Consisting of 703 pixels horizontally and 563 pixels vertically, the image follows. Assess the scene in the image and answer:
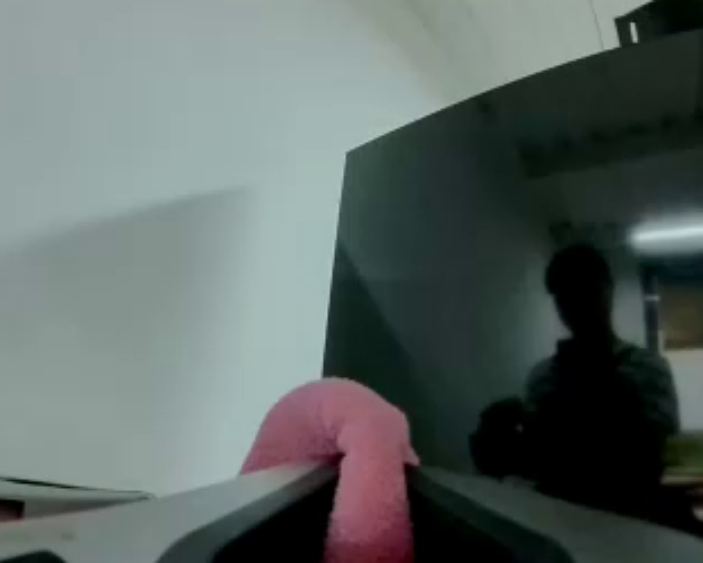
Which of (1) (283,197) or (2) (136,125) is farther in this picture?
(1) (283,197)

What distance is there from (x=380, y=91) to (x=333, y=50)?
18.8 cm

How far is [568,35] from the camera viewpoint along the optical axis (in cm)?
113.5

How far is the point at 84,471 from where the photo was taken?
0.317 metres

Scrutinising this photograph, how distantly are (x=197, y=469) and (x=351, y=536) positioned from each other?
1.486ft

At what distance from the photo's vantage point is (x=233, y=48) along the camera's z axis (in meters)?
0.538

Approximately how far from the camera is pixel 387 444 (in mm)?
98

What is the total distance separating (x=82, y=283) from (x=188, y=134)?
0.868 feet

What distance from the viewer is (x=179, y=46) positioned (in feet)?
1.514

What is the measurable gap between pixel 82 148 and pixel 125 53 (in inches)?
6.58

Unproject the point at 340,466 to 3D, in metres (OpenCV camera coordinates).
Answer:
(-0.004, 0.055, 0.094)

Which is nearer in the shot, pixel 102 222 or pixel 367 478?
pixel 367 478

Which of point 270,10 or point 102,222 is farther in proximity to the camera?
point 270,10

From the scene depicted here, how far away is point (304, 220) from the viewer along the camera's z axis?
0.628m

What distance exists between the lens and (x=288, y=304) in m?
0.579

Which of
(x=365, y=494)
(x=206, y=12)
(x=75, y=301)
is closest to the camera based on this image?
(x=365, y=494)

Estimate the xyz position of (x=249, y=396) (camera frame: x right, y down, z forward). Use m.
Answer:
(-0.158, 0.177, 0.501)

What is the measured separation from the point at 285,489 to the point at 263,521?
0.014 metres

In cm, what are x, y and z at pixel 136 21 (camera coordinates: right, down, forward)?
(-33.3, -39.9, 40.6)

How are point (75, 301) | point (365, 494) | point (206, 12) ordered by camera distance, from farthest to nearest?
point (206, 12), point (75, 301), point (365, 494)

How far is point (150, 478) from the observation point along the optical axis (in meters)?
0.372

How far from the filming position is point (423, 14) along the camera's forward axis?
1.210 m

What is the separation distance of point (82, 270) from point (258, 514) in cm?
42.4
